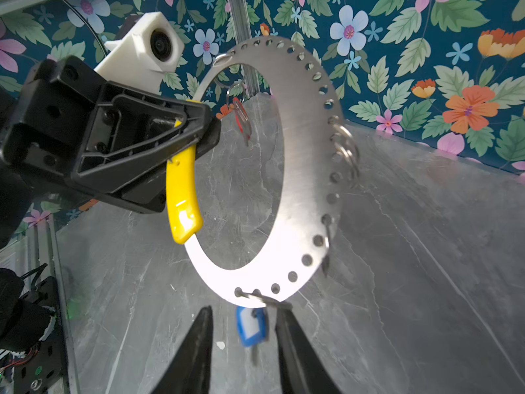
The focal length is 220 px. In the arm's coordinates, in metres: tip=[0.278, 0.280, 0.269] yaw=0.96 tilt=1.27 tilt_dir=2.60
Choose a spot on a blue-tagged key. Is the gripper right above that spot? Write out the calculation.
Blue-tagged key: pixel (251, 327)
Going straight down, the gripper lands at: (241, 316)
Offset right in the picture ≈ 0.006 m
Offset up in the picture ≈ -0.007 m
Picture right, in the arm's axes = (cos(yaw), sin(yaw)) = (cos(0.96), sin(0.96)) = (0.574, 0.819)
Picture up, in the arm's axes = (-sin(yaw), cos(yaw)) = (-0.819, 0.574)
Move = offset right × picture right + offset up × picture up = 0.006 × (0.574, 0.819) + (-0.007) × (-0.819, 0.574) = (0.009, 0.001) m
New position = tip + move = (0.278, 0.280) + (0.009, 0.001) = (0.287, 0.281) m
Length of the move = √(0.009² + 0.001²) = 0.009 m
Lined up (within 0.02 m)? 0.009 < 0.02, so yes
